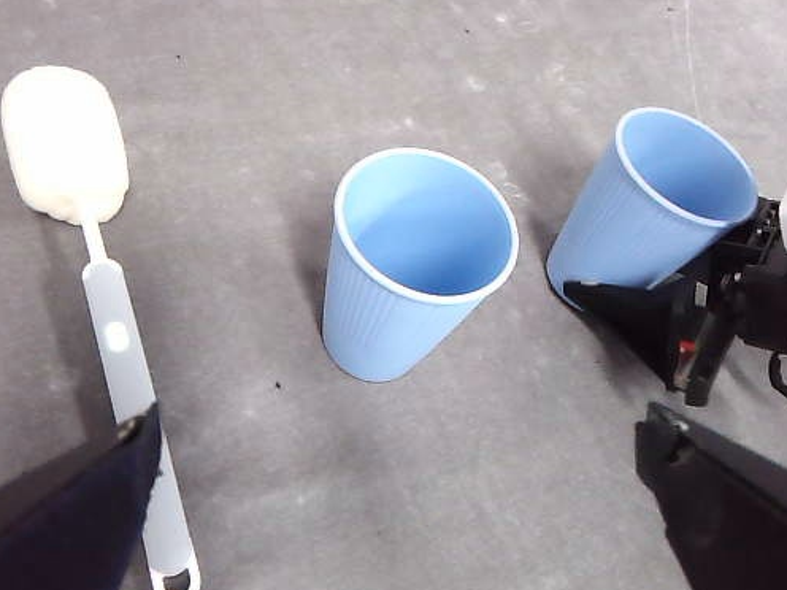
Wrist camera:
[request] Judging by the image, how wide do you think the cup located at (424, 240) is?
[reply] For the cup located at (424, 240), the width is 10.8 centimetres.
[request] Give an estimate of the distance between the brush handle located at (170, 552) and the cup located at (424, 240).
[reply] The Euclidean distance from the brush handle located at (170, 552) to the cup located at (424, 240) measures 18.9 centimetres.
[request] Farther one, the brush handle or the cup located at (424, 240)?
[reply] When the brush handle and the cup located at (424, 240) are compared by camera distance, the farther is the cup.
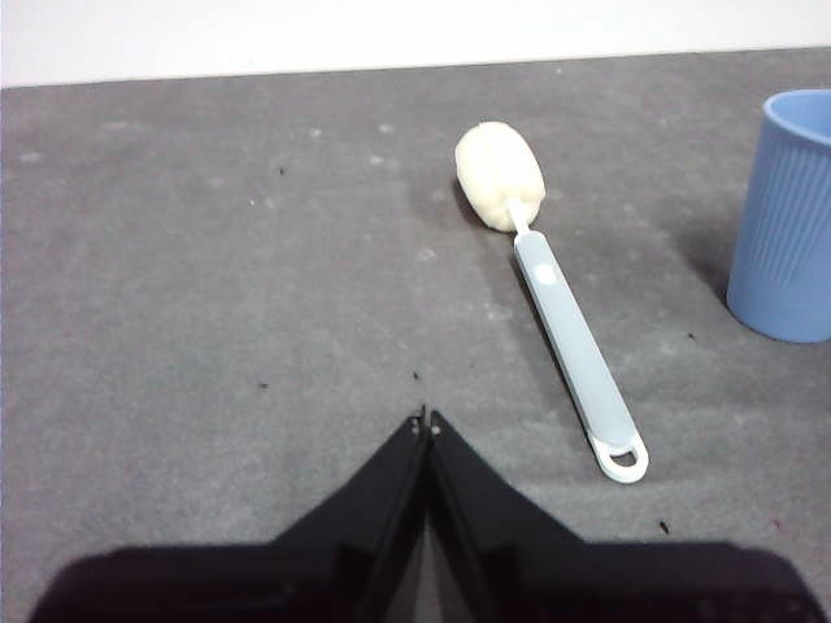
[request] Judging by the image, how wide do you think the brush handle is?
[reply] For the brush handle, the width is 1.9 centimetres.
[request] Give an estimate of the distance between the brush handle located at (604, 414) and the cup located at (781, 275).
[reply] The Euclidean distance from the brush handle located at (604, 414) to the cup located at (781, 275) measures 11.9 centimetres.
